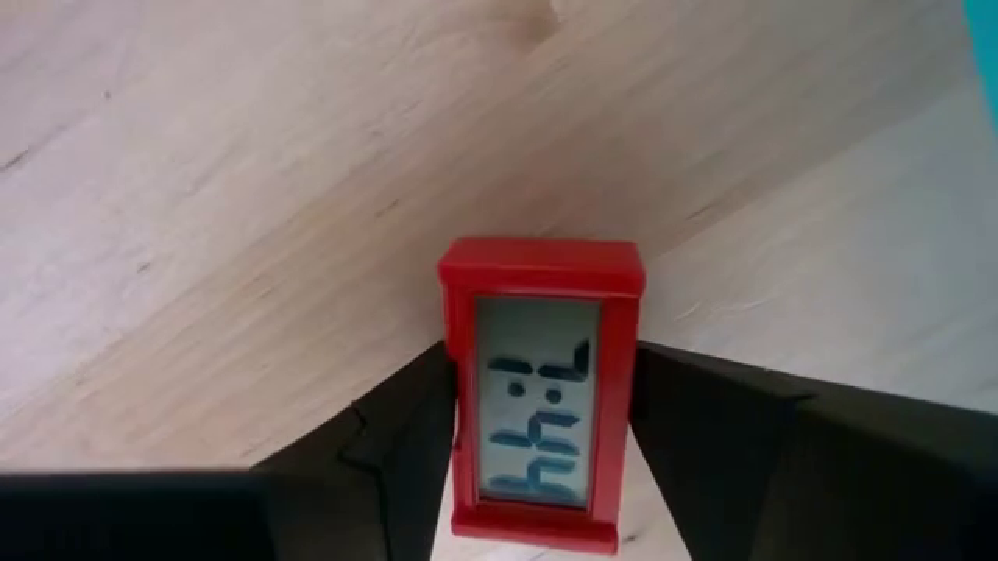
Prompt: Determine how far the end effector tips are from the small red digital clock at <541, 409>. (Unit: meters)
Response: 0.015m.

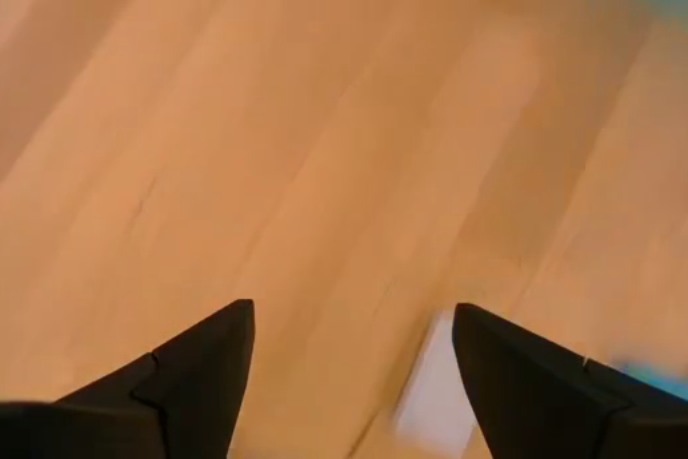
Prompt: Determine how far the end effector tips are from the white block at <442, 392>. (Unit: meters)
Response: 0.127m.

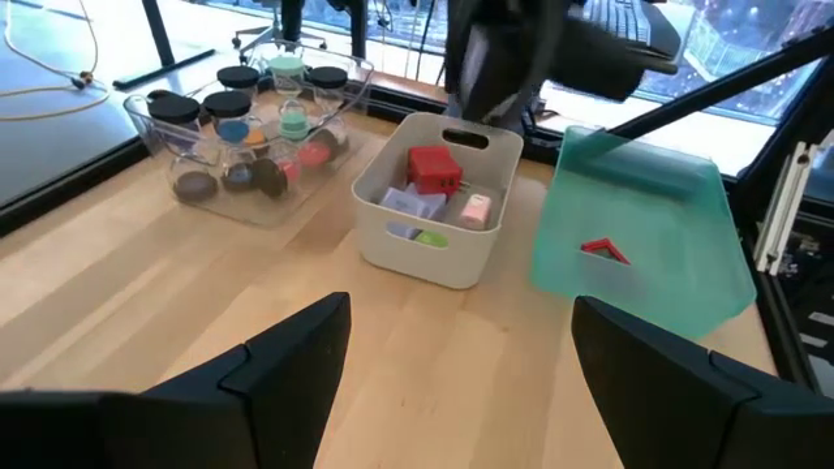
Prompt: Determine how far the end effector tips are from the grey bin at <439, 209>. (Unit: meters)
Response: 0.366m.

